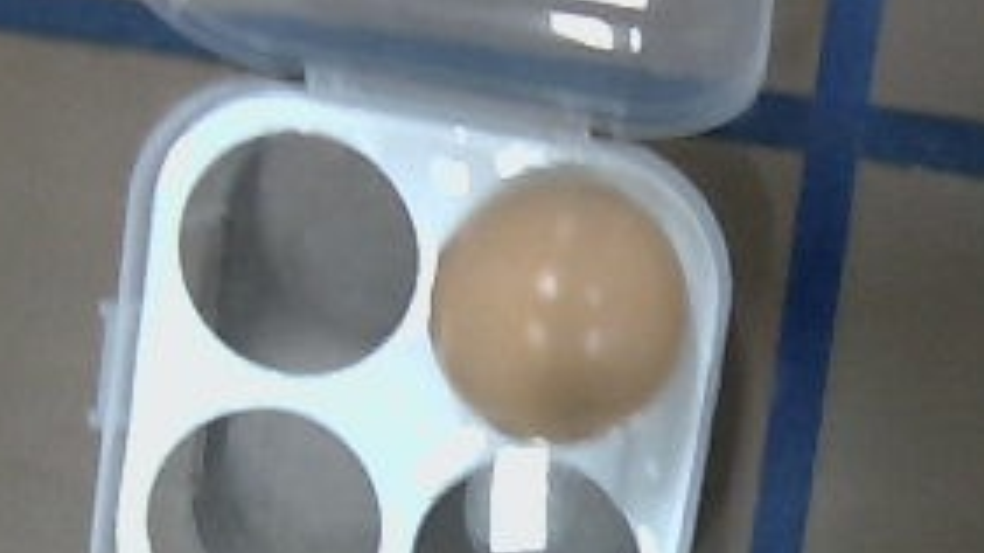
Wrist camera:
The brown egg lies at roughly 9in from the camera.
